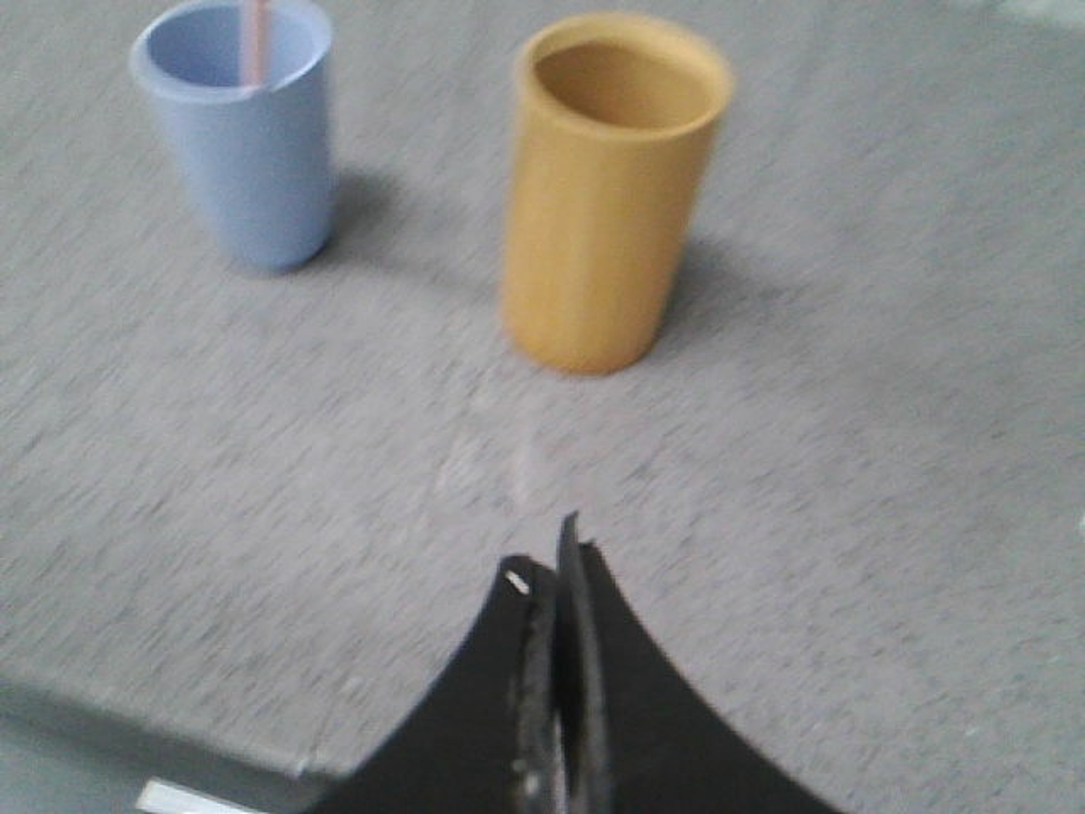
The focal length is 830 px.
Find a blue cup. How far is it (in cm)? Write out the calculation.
Location: (250, 144)
Opposite edges: (164, 134), (328, 132)
Size in the image = sqrt((328 - 164)**2 + (134 - 132)**2) = 164 px
Real size ~ 6.9 cm
Distance from the camera = focal length * real size / size in the image = 830 * 6.9 / 164 = 34.9 cm
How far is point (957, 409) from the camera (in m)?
0.40
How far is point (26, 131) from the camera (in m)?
0.49
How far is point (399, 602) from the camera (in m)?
0.32
